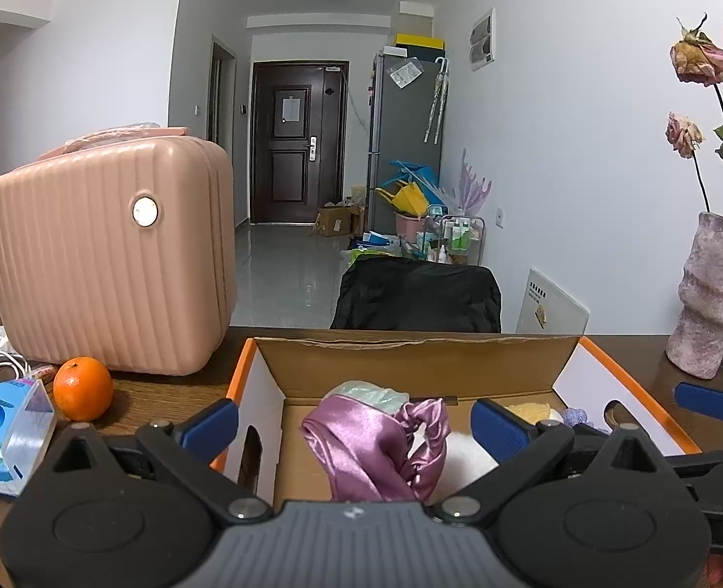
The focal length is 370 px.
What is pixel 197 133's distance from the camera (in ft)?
8.659

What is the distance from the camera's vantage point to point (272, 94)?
396.7 cm

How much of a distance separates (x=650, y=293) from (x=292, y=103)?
435.7 centimetres

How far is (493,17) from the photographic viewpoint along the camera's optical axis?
1503mm

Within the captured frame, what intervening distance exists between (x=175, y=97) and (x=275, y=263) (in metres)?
1.670

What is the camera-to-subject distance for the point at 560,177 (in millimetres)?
1157

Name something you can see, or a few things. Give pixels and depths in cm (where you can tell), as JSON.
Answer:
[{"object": "satin pouch", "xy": [372, 444], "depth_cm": 15.5}, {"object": "suitcase", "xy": [109, 274], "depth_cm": 27.8}, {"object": "box", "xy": [406, 361], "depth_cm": 31.9}, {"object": "vase", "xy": [710, 297]}]

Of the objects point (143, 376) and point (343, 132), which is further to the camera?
point (343, 132)

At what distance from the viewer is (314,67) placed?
12.676 feet

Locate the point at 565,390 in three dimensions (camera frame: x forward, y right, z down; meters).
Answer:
(0.334, 0.216, 0.099)

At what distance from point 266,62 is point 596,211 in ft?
14.020

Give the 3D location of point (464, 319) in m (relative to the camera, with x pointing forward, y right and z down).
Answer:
(1.106, 0.321, 0.076)

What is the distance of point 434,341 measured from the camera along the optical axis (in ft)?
1.029

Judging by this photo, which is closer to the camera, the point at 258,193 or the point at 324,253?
the point at 324,253

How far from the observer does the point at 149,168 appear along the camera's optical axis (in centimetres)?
25.1

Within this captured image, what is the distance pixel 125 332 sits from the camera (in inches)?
11.89

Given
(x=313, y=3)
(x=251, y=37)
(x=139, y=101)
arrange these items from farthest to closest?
(x=251, y=37) > (x=313, y=3) > (x=139, y=101)

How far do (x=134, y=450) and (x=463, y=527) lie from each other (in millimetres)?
81
